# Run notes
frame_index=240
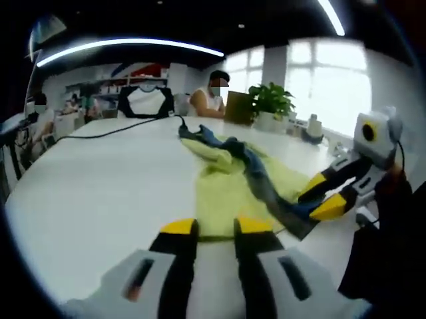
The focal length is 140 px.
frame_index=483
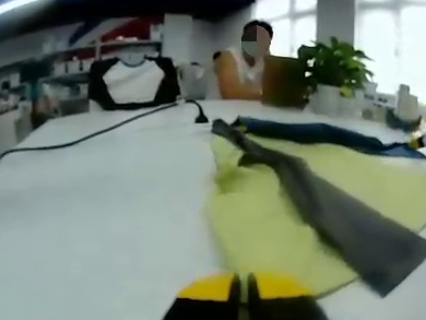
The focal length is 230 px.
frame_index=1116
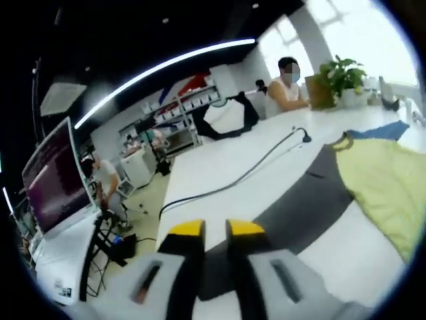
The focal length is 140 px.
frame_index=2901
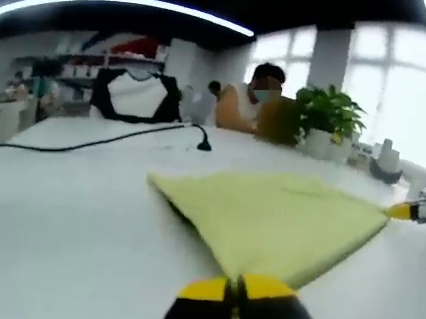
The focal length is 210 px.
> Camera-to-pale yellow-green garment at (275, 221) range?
210 mm.
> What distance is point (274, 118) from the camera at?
984 mm.
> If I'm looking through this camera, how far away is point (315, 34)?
2610 mm.
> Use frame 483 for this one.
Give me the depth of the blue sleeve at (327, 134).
397 mm.
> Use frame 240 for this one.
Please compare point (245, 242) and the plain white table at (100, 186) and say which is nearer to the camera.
Point (245, 242).
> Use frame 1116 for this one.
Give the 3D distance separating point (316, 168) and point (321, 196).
100 mm.
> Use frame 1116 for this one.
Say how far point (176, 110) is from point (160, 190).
3191 mm.
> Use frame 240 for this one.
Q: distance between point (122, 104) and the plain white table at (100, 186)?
985 mm.
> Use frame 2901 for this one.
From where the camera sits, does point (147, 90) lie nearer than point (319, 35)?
Yes.
